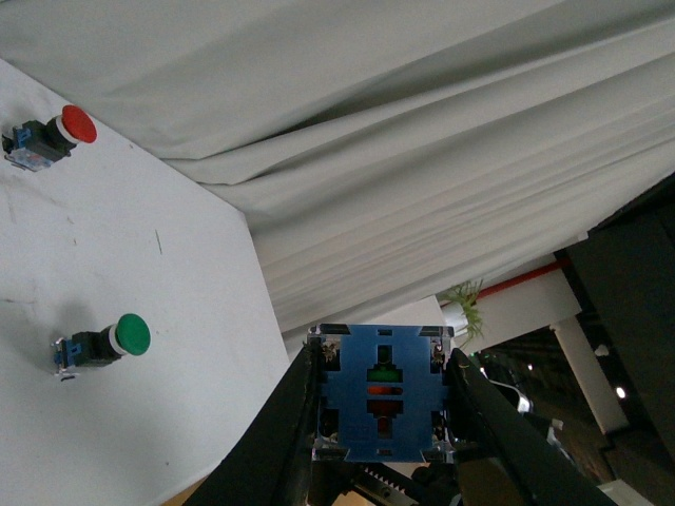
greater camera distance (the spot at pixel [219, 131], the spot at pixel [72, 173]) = spot at pixel [219, 131]
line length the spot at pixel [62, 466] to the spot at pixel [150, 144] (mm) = 441
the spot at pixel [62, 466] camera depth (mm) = 336
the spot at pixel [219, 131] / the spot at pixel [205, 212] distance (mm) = 210
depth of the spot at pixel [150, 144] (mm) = 617
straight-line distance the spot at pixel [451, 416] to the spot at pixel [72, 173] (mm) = 523
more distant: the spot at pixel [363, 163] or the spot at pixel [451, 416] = spot at pixel [363, 163]
